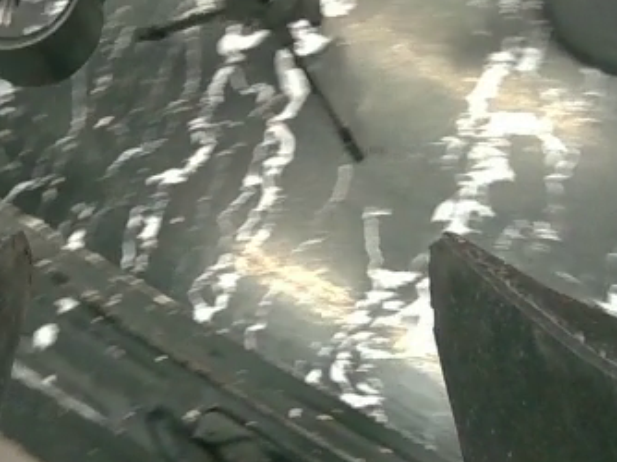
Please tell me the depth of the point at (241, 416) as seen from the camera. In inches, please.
20.0 in
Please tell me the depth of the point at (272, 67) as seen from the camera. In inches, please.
18.7 in
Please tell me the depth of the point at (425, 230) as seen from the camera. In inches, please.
18.7 in
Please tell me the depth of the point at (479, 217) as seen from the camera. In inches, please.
18.4 in
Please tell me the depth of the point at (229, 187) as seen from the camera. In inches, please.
19.2 in
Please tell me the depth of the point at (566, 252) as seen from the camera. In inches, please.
18.3 in
